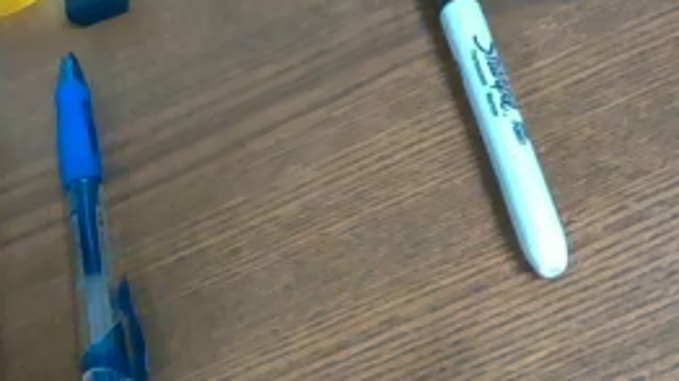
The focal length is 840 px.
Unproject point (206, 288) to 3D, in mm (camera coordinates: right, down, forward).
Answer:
(-36, 26, 230)

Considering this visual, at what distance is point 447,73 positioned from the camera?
243mm

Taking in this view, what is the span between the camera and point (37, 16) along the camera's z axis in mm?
310

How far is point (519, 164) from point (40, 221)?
146mm

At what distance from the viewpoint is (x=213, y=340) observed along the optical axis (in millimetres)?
221

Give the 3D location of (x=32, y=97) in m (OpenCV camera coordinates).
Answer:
(-0.104, -0.032, 0.288)

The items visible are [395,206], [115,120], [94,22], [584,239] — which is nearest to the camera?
[584,239]

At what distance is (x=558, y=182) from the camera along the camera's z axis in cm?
21.5

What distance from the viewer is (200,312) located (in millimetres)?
227

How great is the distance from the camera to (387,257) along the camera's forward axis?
21.9cm

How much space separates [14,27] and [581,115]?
208 mm

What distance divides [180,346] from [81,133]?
7.8cm

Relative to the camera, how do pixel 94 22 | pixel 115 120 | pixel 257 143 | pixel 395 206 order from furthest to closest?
pixel 94 22 → pixel 115 120 → pixel 257 143 → pixel 395 206

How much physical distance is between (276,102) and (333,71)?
0.065 ft

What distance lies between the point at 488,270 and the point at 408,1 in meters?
0.096

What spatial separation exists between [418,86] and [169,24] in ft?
0.312

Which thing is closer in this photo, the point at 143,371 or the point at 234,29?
the point at 143,371

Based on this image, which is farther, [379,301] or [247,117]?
[247,117]

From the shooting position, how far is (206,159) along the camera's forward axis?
0.253 meters

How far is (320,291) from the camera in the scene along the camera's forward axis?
0.220m

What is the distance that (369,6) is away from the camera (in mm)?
265

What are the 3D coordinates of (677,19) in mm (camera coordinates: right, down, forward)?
(94, -48, 229)

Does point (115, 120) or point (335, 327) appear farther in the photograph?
point (115, 120)
